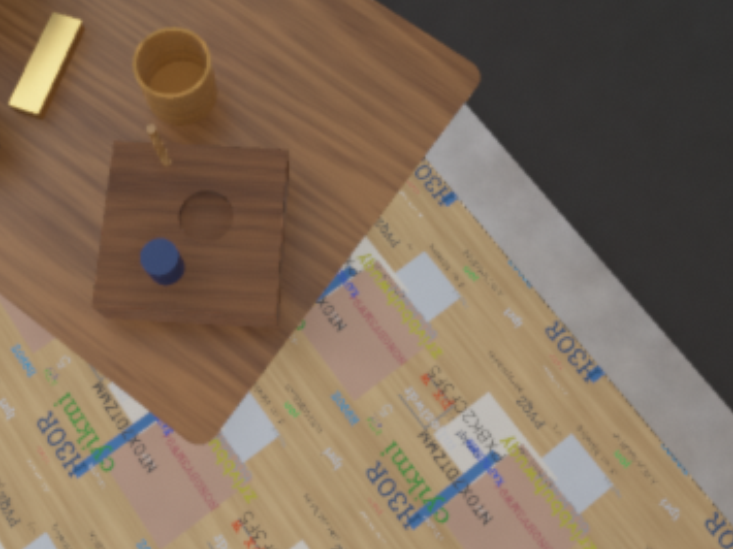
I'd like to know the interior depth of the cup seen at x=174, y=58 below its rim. Approx. 5 cm.
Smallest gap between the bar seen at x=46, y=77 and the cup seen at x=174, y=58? Approx. 6 cm.
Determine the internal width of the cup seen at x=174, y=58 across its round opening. Approx. 5 cm.
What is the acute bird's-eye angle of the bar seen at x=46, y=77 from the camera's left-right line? Approx. 72°.
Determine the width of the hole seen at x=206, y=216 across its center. Approx. 4 cm.
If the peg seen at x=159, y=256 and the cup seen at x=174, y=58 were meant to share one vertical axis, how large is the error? Approx. 15 cm.
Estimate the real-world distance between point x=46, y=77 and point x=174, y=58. Approx. 9 cm.
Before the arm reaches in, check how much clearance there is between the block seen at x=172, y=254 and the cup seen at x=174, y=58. Approx. 3 cm.
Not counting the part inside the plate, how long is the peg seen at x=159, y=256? Approx. 3 cm.
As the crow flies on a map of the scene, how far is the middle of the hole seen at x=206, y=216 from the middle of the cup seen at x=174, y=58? Approx. 11 cm.
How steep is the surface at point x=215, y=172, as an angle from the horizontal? Approx. 0°.
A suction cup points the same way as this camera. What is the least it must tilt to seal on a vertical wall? Approx. 77°.
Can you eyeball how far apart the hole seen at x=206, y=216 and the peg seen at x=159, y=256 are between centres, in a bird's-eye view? Approx. 4 cm.
